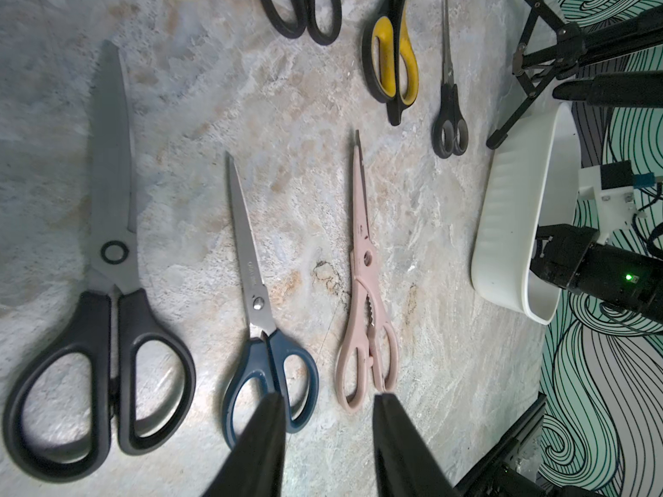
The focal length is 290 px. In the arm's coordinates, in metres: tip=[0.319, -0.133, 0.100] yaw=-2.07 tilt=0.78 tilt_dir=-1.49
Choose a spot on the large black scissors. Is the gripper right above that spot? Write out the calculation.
Large black scissors: at (305, 12)
Spot straight below the gripper: (226, 329)
Error right in the picture ≈ 0.047 m
Error up in the picture ≈ 0.176 m
Picture right, in the arm's axes = (cos(yaw), sin(yaw)) = (cos(-2.07), sin(-2.07)) = (-0.479, -0.878)
Picture up, in the arm's axes = (-sin(yaw), cos(yaw)) = (0.878, -0.479)
Move = error right × picture right + error up × picture up = 0.047 × (-0.479, -0.878) + 0.176 × (0.878, -0.479) = (0.132, -0.126) m
Target = tip + move = (0.319, -0.133) + (0.132, -0.126) = (0.451, -0.259) m
Length of the move = √(0.132² + (-0.126)²) = 0.182 m
Lined up (within 0.02 m)? 0.182 ≥ 0.02, so no
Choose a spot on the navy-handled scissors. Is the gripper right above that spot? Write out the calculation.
Navy-handled scissors: at (267, 349)
Spot straight below the gripper: (226, 329)
Error right in the picture ≈ 0.024 m
Error up in the picture ≈ -0.017 m
Picture right, in the arm's axes = (cos(yaw), sin(yaw)) = (cos(-2.07), sin(-2.07)) = (-0.479, -0.878)
Picture up, in the arm's axes = (-sin(yaw), cos(yaw)) = (0.878, -0.479)
Move = error right × picture right + error up × picture up = 0.024 × (-0.479, -0.878) + (-0.017) × (0.878, -0.479) = (-0.026, -0.013) m
Target = tip + move = (0.319, -0.133) + (-0.026, -0.013) = (0.293, -0.146) m
Length of the move = √((-0.026)² + (-0.013)²) = 0.029 m
Lined up (within 0.02 m)? 0.029 ≥ 0.02, so no
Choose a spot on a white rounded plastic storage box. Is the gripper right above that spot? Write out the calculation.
White rounded plastic storage box: at (530, 196)
Spot straight below the gripper: (226, 329)
Error right in the picture ≈ 0.317 m
Error up in the picture ≈ 0.084 m
Picture right, in the arm's axes = (cos(yaw), sin(yaw)) = (cos(-2.07), sin(-2.07)) = (-0.479, -0.878)
Picture up, in the arm's axes = (-sin(yaw), cos(yaw)) = (0.878, -0.479)
Move = error right × picture right + error up × picture up = 0.317 × (-0.479, -0.878) + 0.084 × (0.878, -0.479) = (-0.078, -0.319) m
Target = tip + move = (0.319, -0.133) + (-0.078, -0.319) = (0.241, -0.452) m
Length of the move = √((-0.078)² + (-0.319)²) = 0.328 m
Lined up (within 0.02 m)? 0.328 ≥ 0.02, so no
